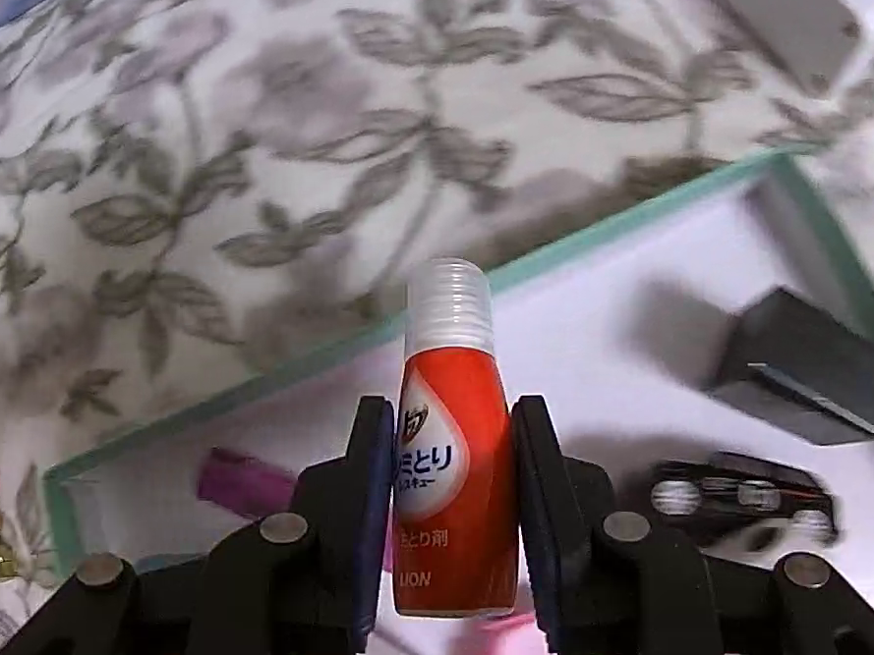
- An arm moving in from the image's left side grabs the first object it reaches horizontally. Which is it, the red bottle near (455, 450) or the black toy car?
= the red bottle
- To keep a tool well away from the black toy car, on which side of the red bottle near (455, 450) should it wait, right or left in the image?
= left
